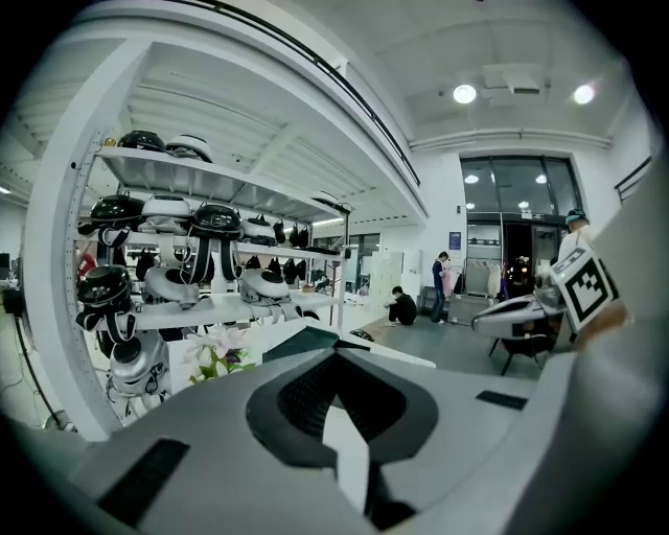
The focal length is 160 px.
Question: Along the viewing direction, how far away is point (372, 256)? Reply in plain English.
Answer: Around 4.75 m.

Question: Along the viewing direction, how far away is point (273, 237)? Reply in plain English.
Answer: Around 1.05 m.

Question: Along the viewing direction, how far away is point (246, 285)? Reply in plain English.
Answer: Around 1.14 m.

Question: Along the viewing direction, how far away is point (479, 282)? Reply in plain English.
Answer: Around 3.12 m.

